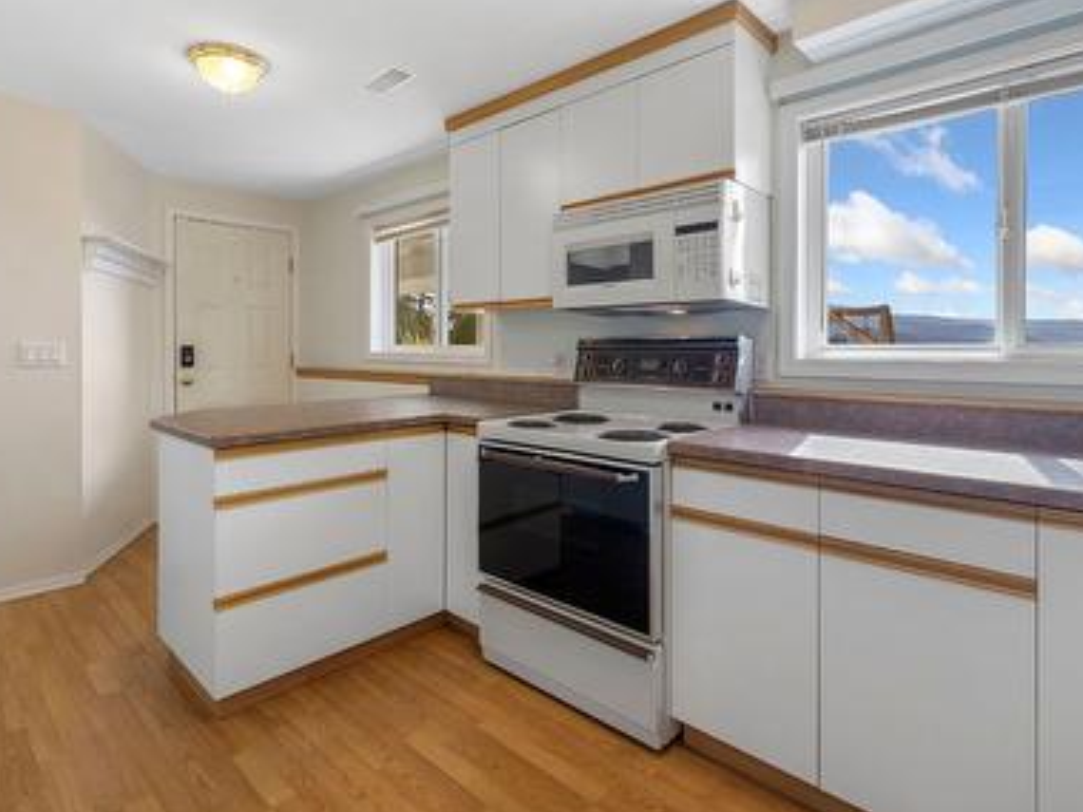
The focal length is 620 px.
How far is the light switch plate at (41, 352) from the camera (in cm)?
293.0
